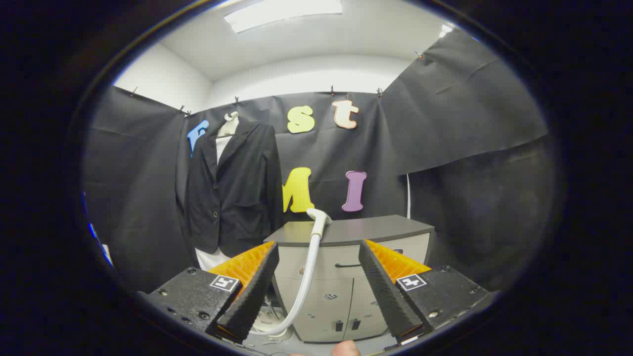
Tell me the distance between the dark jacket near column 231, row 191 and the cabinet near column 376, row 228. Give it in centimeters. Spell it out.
Fifty-three centimetres.
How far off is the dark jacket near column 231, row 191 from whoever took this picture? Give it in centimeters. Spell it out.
Fifty-one centimetres.
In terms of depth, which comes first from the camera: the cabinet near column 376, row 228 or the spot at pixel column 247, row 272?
The spot at pixel column 247, row 272.
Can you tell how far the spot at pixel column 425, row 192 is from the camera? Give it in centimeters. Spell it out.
Eighty-two centimetres.
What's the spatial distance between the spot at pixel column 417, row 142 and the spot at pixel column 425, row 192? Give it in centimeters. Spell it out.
Thirty-five centimetres.
